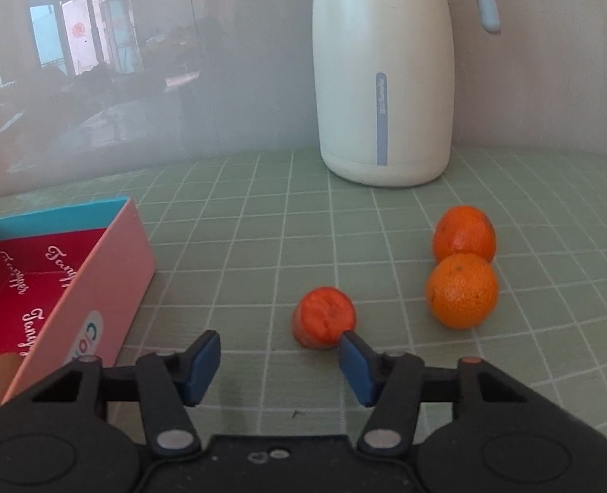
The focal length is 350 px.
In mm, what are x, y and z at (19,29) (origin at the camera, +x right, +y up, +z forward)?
(-396, 318, 301)

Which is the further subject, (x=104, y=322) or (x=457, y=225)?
(x=457, y=225)

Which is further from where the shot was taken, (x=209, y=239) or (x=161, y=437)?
(x=209, y=239)

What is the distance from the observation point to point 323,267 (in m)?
0.22

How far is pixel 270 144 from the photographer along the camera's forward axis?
1.360ft

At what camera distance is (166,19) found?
0.33 m

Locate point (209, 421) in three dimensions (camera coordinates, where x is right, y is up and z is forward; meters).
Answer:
(-0.041, -0.079, 0.140)

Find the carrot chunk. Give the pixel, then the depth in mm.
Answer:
(325, 318), 162 mm

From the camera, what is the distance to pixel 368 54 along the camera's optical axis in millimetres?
239

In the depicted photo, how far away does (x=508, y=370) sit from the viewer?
146 millimetres

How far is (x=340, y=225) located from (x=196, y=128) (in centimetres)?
25.0

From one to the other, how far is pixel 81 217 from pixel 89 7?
319 millimetres

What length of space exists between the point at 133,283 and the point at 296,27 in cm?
31.3

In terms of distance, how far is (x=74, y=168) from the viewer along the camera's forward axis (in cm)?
43.3

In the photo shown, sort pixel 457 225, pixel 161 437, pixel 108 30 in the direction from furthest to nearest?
pixel 108 30, pixel 457 225, pixel 161 437

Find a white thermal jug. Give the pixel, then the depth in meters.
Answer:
(383,76), 0.243 meters

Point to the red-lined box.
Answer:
(52, 293)

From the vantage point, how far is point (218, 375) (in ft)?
0.53

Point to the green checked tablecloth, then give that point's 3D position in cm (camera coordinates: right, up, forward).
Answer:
(241, 227), at (-4.7, 1.5, 26.8)

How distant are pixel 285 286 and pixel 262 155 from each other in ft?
0.71

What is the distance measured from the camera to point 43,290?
21.7cm
